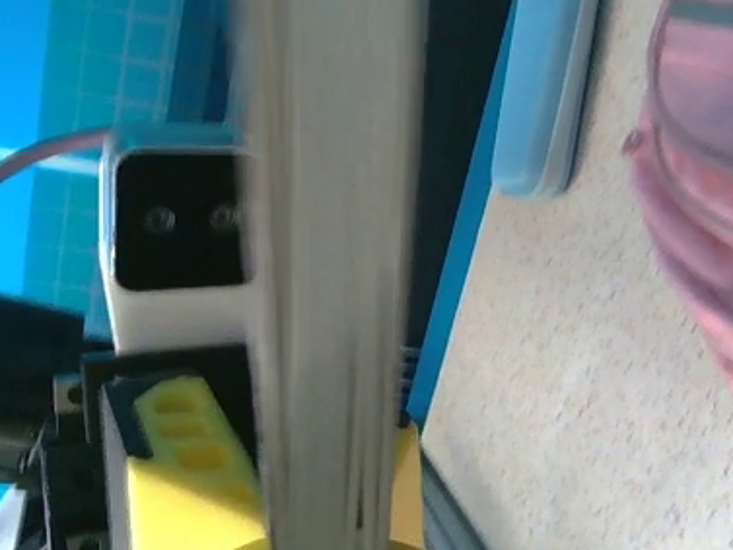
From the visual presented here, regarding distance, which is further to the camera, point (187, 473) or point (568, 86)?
point (568, 86)

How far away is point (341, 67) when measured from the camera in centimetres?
5.2

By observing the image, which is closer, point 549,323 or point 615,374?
point 615,374

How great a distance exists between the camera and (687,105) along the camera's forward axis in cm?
34.9

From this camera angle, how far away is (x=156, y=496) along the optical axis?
5.93 inches

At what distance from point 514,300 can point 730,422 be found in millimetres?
248

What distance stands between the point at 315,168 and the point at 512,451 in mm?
583

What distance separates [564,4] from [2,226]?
1.686 feet

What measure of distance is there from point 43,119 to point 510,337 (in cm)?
45.1

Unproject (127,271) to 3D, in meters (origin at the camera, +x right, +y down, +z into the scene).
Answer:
(-0.065, -0.001, 0.202)

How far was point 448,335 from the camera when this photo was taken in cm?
76.8

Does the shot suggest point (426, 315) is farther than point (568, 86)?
Yes

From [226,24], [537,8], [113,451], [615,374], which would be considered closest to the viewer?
[113,451]

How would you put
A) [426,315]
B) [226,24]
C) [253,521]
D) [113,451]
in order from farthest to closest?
1. [426,315]
2. [226,24]
3. [113,451]
4. [253,521]

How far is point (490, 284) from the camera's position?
683mm

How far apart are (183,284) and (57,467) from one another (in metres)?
0.061

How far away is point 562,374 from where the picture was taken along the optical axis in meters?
0.557

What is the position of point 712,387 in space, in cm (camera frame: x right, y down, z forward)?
(18.6, 6.1, 42.0)

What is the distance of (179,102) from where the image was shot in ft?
2.281

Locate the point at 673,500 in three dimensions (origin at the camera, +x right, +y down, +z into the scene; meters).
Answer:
(0.172, 0.127, 0.435)

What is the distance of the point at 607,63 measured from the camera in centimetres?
56.0

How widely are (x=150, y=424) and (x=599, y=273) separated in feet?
1.378

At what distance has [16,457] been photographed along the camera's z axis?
0.882 feet
